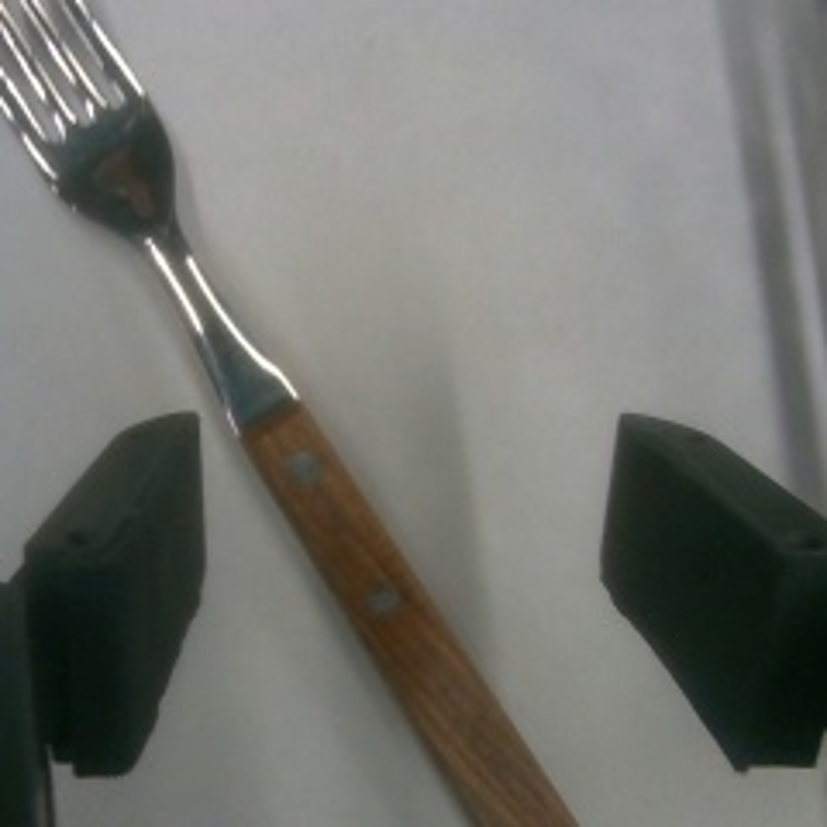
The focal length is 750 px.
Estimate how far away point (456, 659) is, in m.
0.136
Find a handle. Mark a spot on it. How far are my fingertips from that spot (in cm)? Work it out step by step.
Where the fingertips would meet: at (396, 457), depth ≈ 11.2 cm
Handle: at (456, 715), depth ≈ 13.5 cm
Ahead = object depth - fingertip depth = 13.5 - 11.2 = 2.3 cm
Right of the fingertips ≈ 1.3 cm
Down from the fingertips ≈ 4.8 cm
Distance = √(ahead² + right² + down²) = √(2.3² + 1.3² + 4.8²) = 5.5 cm
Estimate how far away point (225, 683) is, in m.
0.140
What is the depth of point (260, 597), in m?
0.140
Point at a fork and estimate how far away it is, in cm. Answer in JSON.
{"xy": [56, 74], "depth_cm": 13.9}
